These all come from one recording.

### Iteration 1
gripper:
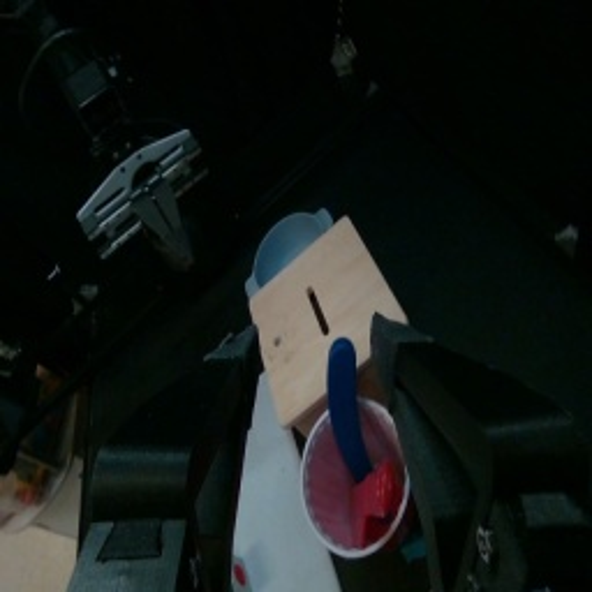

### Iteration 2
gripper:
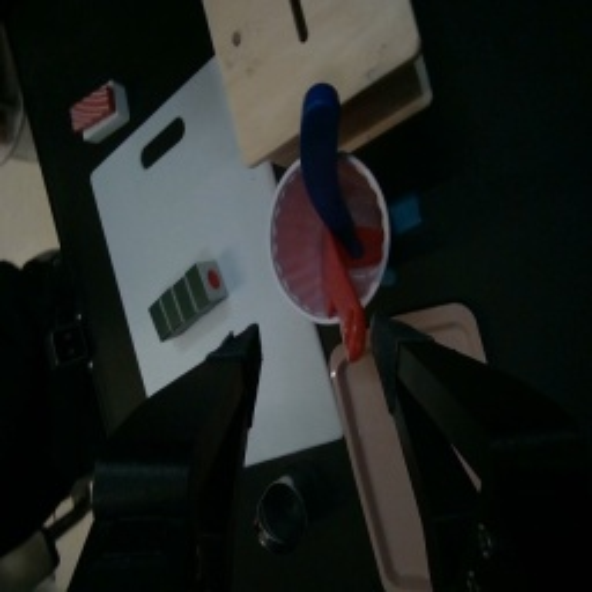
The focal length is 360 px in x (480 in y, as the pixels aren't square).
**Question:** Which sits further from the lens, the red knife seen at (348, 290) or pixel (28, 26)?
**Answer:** Pixel (28, 26).

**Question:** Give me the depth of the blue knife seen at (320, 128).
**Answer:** About 22 cm.

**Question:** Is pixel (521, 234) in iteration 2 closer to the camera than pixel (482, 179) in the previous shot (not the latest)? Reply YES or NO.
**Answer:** YES.

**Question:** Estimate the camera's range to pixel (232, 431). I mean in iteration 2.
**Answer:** About 12 cm.

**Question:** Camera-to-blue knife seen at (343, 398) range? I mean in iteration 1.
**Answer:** About 31 cm.

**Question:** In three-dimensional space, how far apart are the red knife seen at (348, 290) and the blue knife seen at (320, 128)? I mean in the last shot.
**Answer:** About 9 cm.

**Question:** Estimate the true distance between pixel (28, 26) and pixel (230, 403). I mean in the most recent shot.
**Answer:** About 65 cm.

